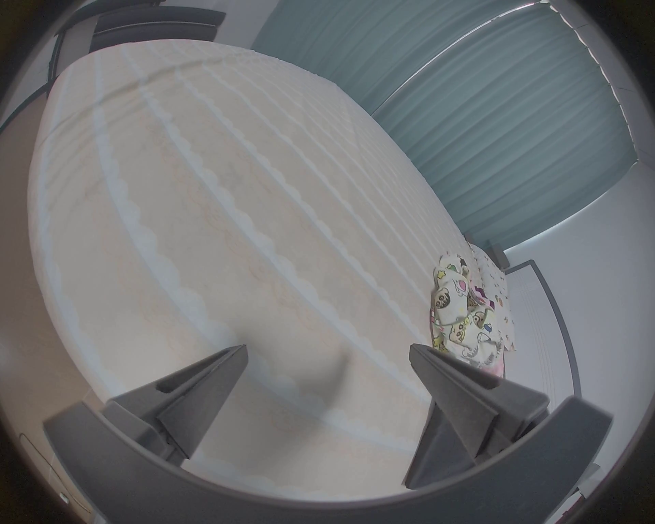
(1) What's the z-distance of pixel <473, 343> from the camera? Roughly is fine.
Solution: 227mm
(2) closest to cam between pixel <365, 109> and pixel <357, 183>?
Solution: pixel <357, 183>
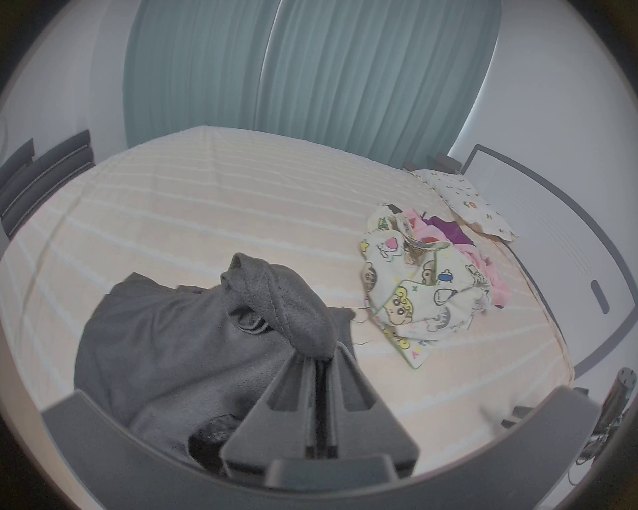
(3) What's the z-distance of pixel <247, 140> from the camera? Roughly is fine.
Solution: 725mm
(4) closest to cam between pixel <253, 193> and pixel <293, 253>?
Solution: pixel <293, 253>
